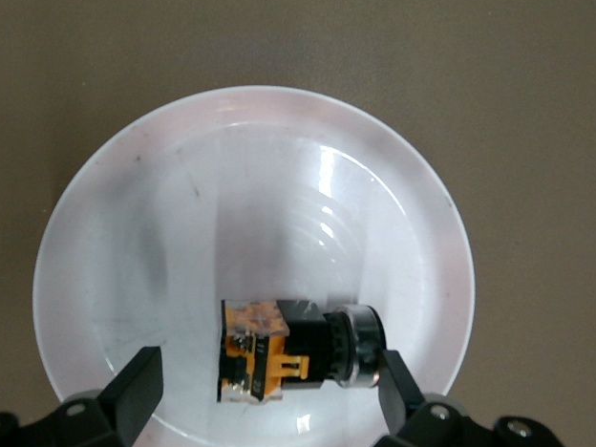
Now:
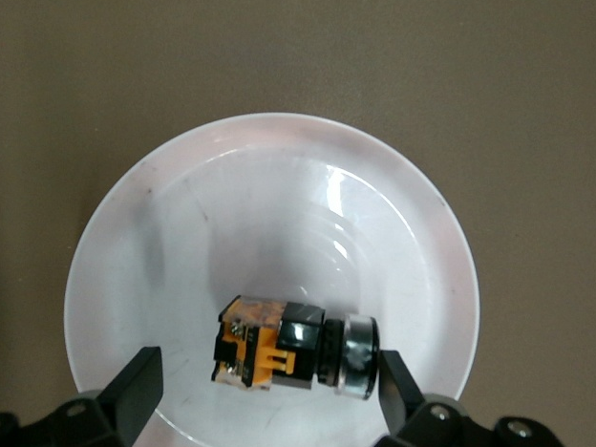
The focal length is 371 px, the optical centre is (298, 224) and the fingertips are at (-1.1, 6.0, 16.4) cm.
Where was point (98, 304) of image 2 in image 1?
[73, 274]
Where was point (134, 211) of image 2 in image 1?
[119, 178]
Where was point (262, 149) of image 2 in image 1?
[264, 125]
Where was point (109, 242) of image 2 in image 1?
[90, 208]
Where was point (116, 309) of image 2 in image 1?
[91, 282]
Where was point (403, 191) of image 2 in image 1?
[410, 186]
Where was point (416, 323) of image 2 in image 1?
[407, 322]
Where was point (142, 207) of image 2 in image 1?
[129, 175]
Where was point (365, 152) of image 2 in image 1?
[375, 141]
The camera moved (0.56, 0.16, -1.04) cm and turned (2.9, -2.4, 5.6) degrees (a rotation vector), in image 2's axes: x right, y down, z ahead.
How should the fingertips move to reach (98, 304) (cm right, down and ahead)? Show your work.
Match in image 1: (73, 274)
Lens distortion: small, but there's too little parallax to triangulate reliably
Depth ~ 16.7 cm
Right of the camera = (x - centre x) * depth / focal length = (98 - 298) * 16.7 / 371 = -9.0 cm
Down from the camera = (y - centre y) * depth / focal length = (304 - 224) * 16.7 / 371 = 3.6 cm
Offset = (right, down, depth) - fingertips = (-9.0, 3.6, 16.7) - (-1.1, 6.0, 16.4) = (-7.9, -2.4, 0.3) cm
Between the fingers? no
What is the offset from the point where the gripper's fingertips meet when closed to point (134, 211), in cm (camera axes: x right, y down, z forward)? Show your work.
Match in image 1: (119, 178)
Lens distortion: small
Without the rotation = (119, 178) rotated by (-2.9, 2.4, -5.6) degrees = (136, 214)
Parallax in y = 214 - 211 = 3 px, too small to triangulate
Depth ~ 16.6 cm
Right of the camera = (x - centre x) * depth / focal length = (134 - 298) * 16.6 / 371 = -7.3 cm
Down from the camera = (y - centre y) * depth / focal length = (211 - 224) * 16.6 / 371 = -0.6 cm
Offset = (right, down, depth) - fingertips = (-7.3, -0.6, 16.6) - (-1.1, 6.0, 16.4) = (-6.2, -6.6, 0.2) cm
Between the fingers? no
